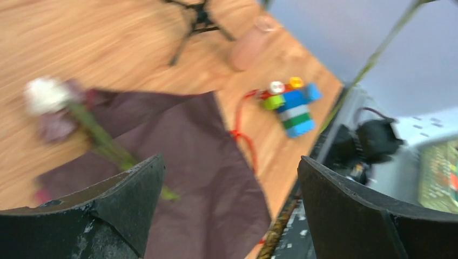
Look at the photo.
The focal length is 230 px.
Operator question: is the maroon wrapping paper at column 210, row 226 on the right of the gripper? Format: JSON
Answer:
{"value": false}
What forward distance along the gripper's axis separates the fingertips from the vase at column 248, row 48 (inches)? Format: JSON
Answer:
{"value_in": 14.3}
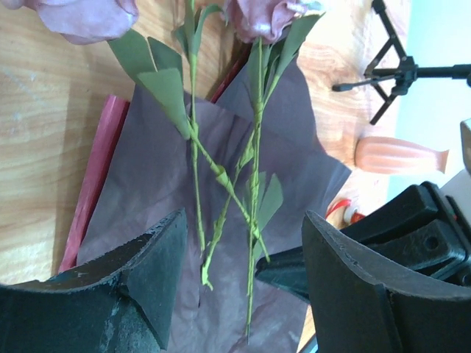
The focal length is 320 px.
Operator question: is the wrapping paper at column 149, row 183 on the right of the gripper? Format: JSON
Answer:
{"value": false}
What forward distance along the gripper's axis separates the fingertips from the wrapping paper at column 149, row 183 (inches)? Format: JSON
Answer:
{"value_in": 1.2}
